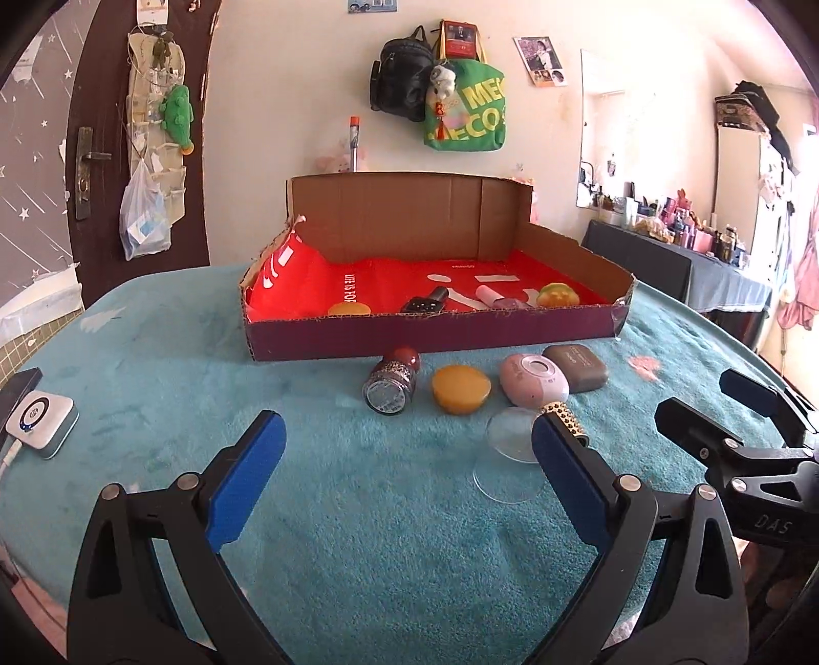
Operator: How wide do my fingers need to spread to hold the orange disc?
A: 2.7 centimeters
B: 5.3 centimeters
C: 3.8 centimeters
Robot: C
Operator: Is the cardboard box or the pink oval case the nearer one?
A: the pink oval case
B: the cardboard box
Robot: A
Operator: What's the range from the camera to the glitter bottle?
A: 18.2 centimeters
B: 8.4 centimeters
Robot: A
